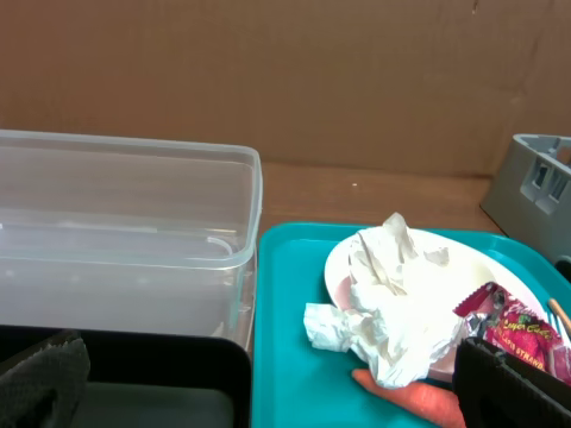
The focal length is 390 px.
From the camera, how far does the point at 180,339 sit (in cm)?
24.5

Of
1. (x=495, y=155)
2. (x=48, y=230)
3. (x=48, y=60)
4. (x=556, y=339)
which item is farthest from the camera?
(x=495, y=155)

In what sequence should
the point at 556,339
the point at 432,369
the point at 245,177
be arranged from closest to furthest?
the point at 556,339 → the point at 432,369 → the point at 245,177

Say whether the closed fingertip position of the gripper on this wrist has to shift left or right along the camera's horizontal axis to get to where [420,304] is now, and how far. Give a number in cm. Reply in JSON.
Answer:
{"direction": "right", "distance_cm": 9.0}

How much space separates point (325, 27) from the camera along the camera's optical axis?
0.519 m

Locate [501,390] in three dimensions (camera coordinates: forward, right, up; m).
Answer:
(0.078, 0.043, -0.036)

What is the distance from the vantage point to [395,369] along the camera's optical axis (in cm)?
24.4

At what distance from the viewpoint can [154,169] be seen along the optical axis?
0.381 metres

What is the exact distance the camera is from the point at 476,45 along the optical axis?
20.89 inches

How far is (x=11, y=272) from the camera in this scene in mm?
279

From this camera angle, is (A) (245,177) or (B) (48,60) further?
(B) (48,60)

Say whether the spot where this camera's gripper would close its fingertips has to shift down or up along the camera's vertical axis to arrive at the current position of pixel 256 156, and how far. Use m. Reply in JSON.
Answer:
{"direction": "up", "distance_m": 0.087}

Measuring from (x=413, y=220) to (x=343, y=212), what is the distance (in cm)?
9.0

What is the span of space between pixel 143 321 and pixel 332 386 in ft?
0.499

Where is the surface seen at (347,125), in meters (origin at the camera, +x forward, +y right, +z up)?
(0.586, 0.094, 0.133)

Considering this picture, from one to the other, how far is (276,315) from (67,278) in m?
0.165

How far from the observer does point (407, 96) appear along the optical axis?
56.5 cm

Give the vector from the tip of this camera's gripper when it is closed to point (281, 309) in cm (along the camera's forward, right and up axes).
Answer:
(23.7, 0.1, -4.8)

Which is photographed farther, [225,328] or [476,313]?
[225,328]

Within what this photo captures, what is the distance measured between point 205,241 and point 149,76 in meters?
0.293

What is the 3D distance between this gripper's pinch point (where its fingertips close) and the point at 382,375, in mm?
183

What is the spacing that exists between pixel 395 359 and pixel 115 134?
0.527 m

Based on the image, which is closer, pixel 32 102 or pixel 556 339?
pixel 556 339

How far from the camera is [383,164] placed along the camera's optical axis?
24.36 inches

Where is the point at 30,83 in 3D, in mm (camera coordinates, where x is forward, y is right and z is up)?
(552, -376, 192)

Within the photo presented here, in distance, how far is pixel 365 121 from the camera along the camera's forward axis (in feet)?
1.916

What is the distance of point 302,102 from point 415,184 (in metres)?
0.210
